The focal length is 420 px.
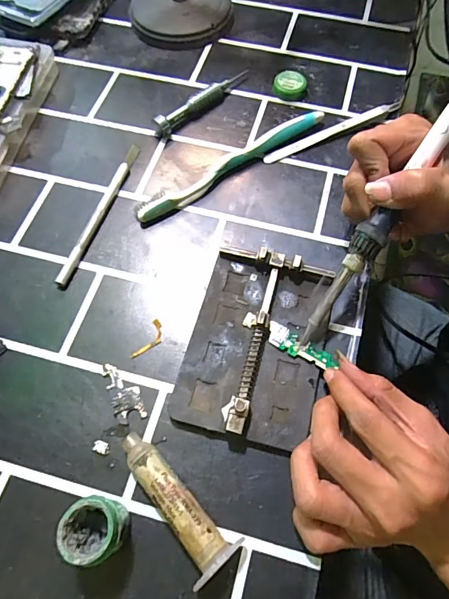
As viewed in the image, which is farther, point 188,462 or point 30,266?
point 30,266

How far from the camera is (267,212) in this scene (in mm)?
337

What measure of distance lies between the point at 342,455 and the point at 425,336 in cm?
35.0

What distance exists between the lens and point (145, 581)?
0.240 m

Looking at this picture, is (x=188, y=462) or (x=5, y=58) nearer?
(x=188, y=462)

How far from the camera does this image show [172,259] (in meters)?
0.320

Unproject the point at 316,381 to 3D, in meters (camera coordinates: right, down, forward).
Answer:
(0.061, 0.053, 0.273)

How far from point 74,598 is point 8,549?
4.8 centimetres

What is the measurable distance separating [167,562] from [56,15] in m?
0.480

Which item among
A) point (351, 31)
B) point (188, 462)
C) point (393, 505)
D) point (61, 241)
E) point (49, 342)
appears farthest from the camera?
point (351, 31)

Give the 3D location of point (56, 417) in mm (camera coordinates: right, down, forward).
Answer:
(-106, 74, 279)

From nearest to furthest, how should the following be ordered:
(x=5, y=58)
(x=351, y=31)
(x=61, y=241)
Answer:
(x=61, y=241), (x=5, y=58), (x=351, y=31)

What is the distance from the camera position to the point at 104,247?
1.081 feet

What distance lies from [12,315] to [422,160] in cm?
30.1

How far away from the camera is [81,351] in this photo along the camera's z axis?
297mm

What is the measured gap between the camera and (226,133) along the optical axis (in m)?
0.375

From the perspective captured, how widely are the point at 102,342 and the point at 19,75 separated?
252mm

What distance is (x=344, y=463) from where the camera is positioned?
0.727ft

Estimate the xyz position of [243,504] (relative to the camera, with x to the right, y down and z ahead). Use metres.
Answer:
(0.012, 0.120, 0.252)

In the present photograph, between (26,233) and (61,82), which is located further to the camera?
(61,82)

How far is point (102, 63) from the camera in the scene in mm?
416

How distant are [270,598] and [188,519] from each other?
6.1cm

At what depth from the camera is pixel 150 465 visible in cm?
24.7
